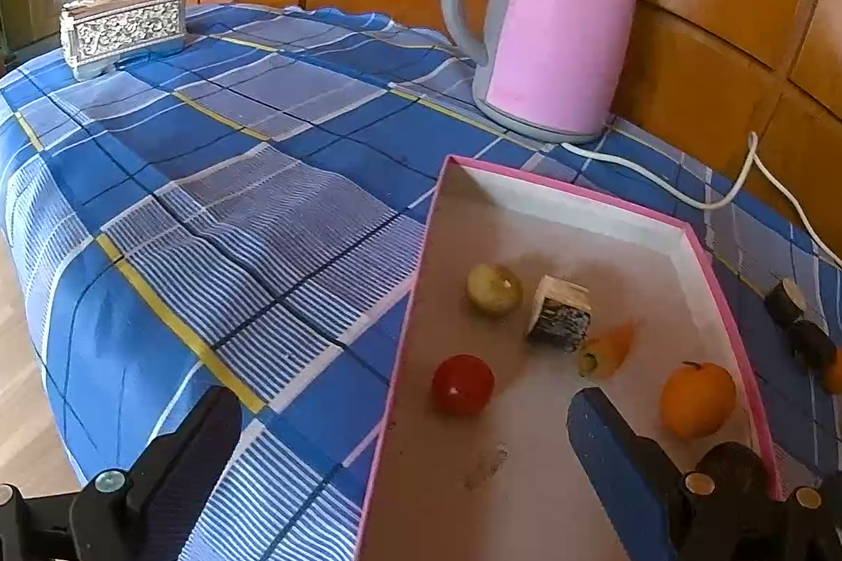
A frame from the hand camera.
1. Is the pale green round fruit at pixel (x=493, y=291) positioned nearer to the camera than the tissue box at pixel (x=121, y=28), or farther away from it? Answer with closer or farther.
closer
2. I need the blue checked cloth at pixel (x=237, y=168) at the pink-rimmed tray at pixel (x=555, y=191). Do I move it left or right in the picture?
right
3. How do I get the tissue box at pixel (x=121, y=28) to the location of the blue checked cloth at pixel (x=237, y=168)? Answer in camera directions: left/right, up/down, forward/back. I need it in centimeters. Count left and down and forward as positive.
(-23.5, 22.8, -11.1)
